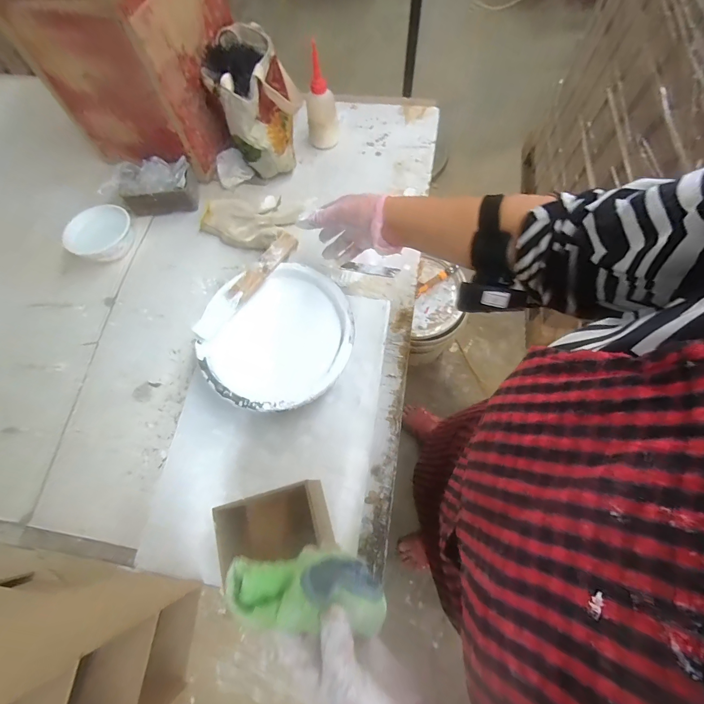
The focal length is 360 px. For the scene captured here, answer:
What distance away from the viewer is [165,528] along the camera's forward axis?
505 mm

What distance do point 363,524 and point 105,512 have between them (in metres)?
0.376

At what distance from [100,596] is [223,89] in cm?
73.7

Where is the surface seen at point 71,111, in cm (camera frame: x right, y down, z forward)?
(-52.1, -44.7, 66.4)

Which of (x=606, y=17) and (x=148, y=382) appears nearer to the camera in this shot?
(x=148, y=382)

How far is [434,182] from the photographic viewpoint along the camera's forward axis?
1648 mm

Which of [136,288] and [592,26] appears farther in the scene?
[592,26]

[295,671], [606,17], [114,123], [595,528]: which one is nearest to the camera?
[595,528]

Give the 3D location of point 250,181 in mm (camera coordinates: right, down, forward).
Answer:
(-206, -348, 727)

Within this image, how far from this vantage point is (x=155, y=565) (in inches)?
19.00

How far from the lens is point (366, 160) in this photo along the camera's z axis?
2.448 feet

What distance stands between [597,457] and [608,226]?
18.4 centimetres

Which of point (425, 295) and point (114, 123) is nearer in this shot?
point (114, 123)

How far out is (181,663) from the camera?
0.439 metres

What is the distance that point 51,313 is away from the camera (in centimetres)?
62.7

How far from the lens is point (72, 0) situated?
484 mm

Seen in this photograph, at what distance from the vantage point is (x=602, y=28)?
0.998 metres

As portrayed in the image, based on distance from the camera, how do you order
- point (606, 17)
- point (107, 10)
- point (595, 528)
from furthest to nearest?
point (606, 17)
point (107, 10)
point (595, 528)

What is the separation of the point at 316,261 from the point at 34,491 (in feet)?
1.840

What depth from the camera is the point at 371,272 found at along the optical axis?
63.7 cm

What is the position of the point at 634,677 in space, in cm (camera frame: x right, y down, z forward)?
(10.6, 12.2, 13.4)

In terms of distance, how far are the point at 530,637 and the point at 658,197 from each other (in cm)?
27.1

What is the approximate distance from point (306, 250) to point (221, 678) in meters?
0.621
